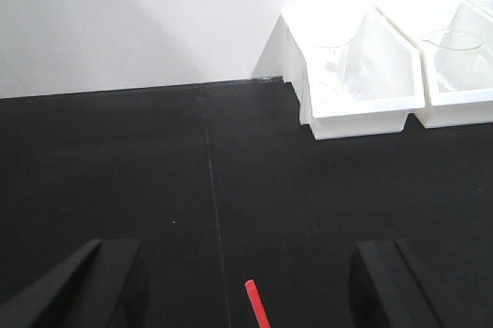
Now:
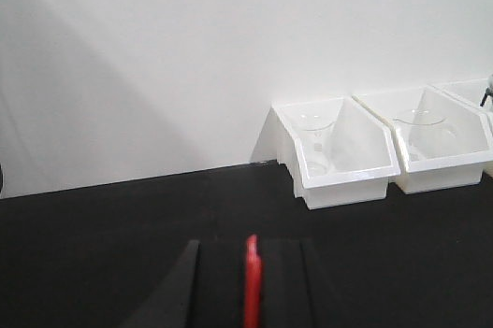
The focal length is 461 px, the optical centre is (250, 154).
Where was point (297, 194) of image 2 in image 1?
[303, 121]
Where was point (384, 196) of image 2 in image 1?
[400, 129]
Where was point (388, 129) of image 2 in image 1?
[417, 52]
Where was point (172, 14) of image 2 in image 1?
out of view
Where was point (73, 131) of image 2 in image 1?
[48, 28]
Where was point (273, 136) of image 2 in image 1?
[280, 49]
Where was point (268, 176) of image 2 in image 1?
[271, 96]
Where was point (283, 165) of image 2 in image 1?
[289, 85]
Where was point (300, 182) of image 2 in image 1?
[309, 109]
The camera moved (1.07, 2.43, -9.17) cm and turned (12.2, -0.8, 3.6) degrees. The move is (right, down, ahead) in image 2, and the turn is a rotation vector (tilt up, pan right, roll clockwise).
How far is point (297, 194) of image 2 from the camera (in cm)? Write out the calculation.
Match in image 1: (303, 121)
Lens distortion: small
Without the rotation = (303, 121) rotated by (-12.2, 0.8, -3.6) degrees = (311, 216)
Disparity in y = 216 - 194 = 22 px
Pixels from centre = 216 - 154 = 62 px
Depth = (focal length × move down - pixels from centre × move ahead) / disparity = (461 × 2.43 - 62 × (-9.17)) / 22 = (1120.23 - (-568.54)) / 22 = 1688.77 / 22 = 76.8 cm
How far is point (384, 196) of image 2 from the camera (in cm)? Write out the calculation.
Match in image 1: (400, 129)
Lens distortion: small
Without the rotation = (400, 129) rotated by (-12.2, 0.8, -3.6) degrees = (410, 218)
Disparity in x = 410 - 384 = 26 px
Pixels from centre = 410 - 250 = 160 px
Depth = (focal length × move right - pixels from centre × move ahead) / disparity = (461 × 1.07 - 160 × (-9.17)) / 26 = (493.27 - (-1467.2)) / 26 = 1960.47 / 26 = 75.4 cm
